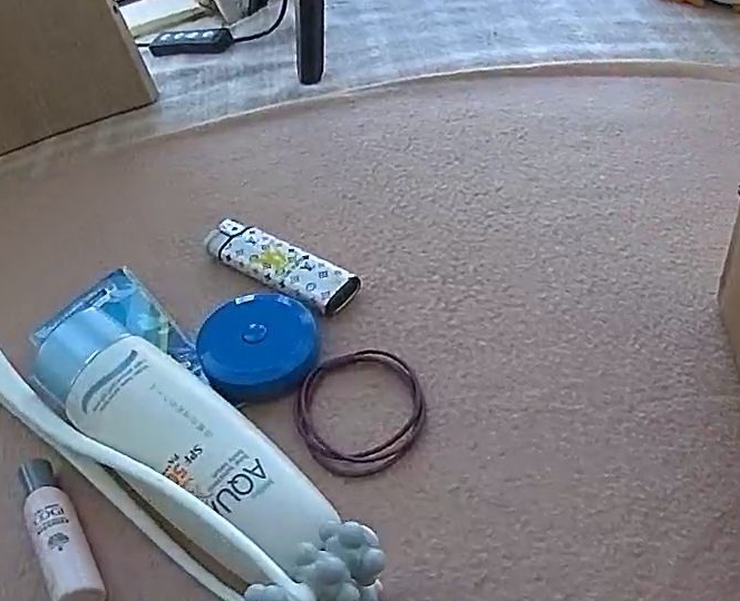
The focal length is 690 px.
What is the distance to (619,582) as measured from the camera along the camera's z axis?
0.20 meters

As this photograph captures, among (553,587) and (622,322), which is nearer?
(553,587)

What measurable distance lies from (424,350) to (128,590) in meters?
0.15

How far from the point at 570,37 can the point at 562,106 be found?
3.62 inches

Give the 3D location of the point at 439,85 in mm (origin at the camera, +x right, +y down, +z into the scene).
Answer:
(46, -129, 397)

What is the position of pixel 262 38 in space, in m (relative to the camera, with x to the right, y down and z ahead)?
(-0.066, -0.199, 0.487)

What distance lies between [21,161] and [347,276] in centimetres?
29.9

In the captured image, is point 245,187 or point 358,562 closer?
point 358,562

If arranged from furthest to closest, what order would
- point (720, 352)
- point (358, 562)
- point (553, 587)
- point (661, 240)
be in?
point (661, 240) > point (720, 352) > point (553, 587) > point (358, 562)

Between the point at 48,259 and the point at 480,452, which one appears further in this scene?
the point at 48,259

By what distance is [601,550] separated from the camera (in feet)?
0.69

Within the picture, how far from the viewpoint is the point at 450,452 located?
24.3 centimetres

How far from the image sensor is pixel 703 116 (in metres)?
0.35

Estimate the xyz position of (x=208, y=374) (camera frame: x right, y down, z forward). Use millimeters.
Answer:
(-63, 29, 264)

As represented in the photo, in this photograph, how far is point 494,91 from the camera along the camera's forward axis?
1.266ft

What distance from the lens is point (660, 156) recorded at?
0.33 m

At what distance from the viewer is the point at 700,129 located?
1.128 feet

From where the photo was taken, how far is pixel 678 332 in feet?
0.86

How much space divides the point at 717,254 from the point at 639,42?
7.69 inches

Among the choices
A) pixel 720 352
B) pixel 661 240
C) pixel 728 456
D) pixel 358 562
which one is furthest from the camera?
pixel 661 240

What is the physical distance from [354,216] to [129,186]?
0.15 m

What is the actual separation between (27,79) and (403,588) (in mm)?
420

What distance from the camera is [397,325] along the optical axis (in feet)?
0.93
